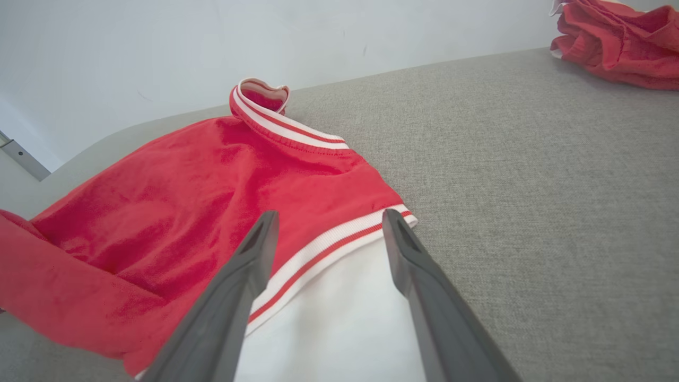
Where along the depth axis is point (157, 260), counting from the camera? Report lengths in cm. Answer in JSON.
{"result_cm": 15.9}
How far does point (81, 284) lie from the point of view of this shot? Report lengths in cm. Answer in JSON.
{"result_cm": 14.4}
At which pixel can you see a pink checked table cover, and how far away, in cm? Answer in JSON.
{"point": null, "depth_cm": null}
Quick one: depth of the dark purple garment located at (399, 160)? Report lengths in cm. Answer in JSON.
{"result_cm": null}
